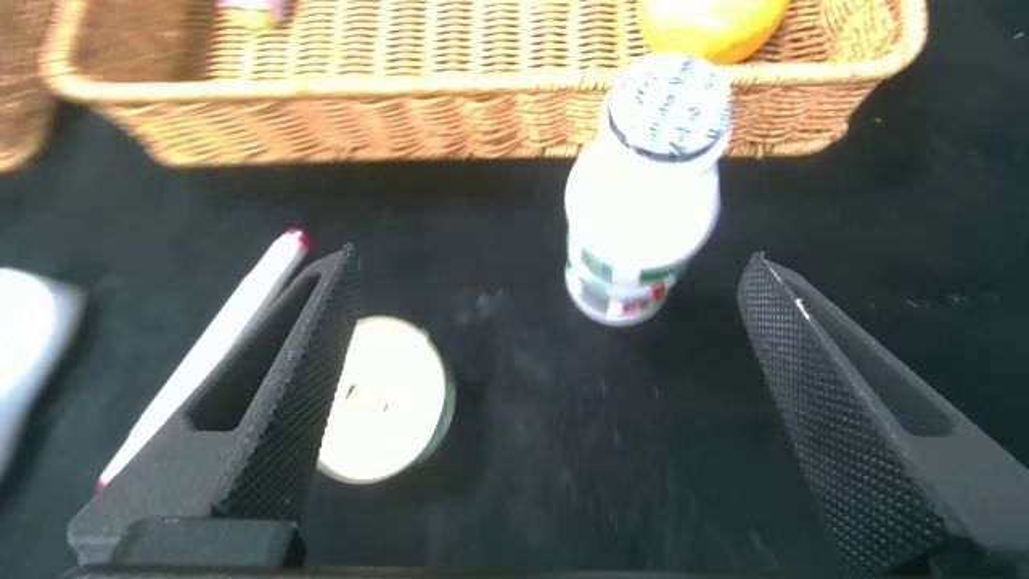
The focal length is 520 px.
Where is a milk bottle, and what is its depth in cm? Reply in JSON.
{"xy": [643, 177], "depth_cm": 14.1}
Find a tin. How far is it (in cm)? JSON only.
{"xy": [380, 422], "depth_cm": 22.5}
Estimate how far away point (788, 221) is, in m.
0.261
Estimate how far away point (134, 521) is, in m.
0.065
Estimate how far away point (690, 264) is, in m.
0.261
